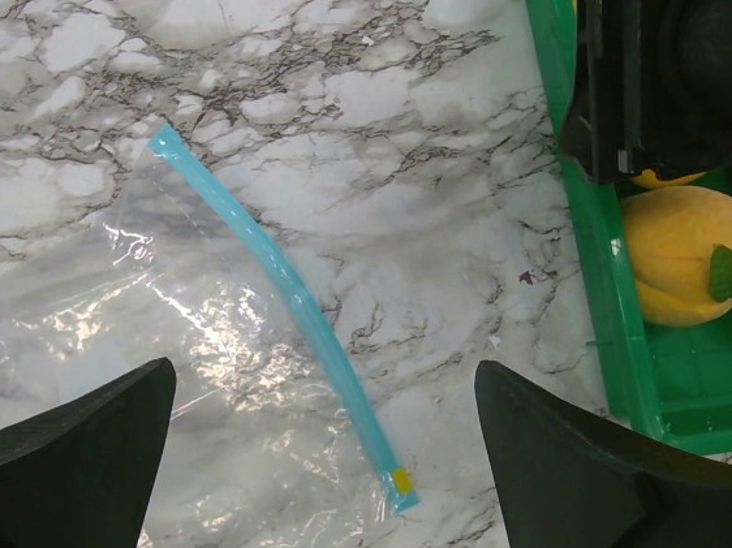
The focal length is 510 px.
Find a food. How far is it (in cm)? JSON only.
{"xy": [676, 225], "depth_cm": 25.5}
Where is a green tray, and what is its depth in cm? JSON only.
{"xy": [683, 384], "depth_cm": 31.3}
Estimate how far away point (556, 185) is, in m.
0.336
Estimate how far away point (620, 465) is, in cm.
7.3
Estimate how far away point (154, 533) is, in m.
0.306
